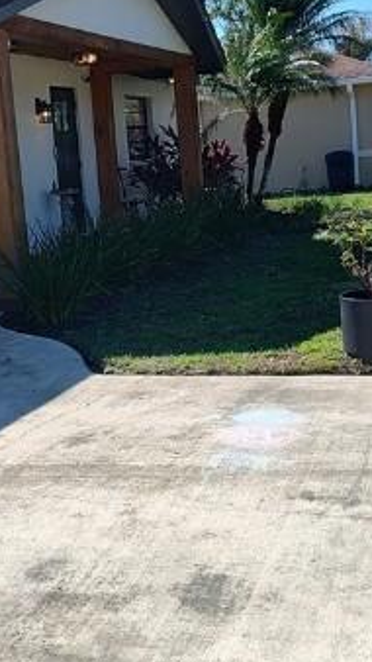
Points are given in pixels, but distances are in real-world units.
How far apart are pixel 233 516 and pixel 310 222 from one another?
1190 cm

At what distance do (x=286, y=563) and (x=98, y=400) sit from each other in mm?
2685

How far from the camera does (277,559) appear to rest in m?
3.76

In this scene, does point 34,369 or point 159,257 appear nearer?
point 34,369

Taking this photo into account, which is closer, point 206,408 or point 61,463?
point 61,463

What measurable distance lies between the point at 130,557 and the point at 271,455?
4.29 ft

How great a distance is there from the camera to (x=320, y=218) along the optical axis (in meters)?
15.8

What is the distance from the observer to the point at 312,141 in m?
25.8

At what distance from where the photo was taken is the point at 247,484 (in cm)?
456

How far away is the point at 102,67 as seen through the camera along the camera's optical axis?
15.0m

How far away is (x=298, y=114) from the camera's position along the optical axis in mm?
25788

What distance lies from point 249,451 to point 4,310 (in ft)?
14.7

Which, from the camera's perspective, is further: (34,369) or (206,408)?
(34,369)

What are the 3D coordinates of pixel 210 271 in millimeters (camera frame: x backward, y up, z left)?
(-11422, 681, -271)

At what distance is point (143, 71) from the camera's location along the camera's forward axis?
16009 mm

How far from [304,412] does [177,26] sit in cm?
1000

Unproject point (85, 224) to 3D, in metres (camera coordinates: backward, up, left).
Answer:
(-12.90, 1.38, 1.30)

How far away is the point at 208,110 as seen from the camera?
83.1 feet

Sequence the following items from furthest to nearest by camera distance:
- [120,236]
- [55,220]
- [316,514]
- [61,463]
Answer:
[55,220] > [120,236] > [61,463] > [316,514]

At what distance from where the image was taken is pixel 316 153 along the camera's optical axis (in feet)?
84.9

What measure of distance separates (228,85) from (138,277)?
24.7ft

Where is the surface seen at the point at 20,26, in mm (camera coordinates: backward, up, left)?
(-9401, 2893, 1570)

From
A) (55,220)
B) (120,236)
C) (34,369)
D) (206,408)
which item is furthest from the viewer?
(55,220)
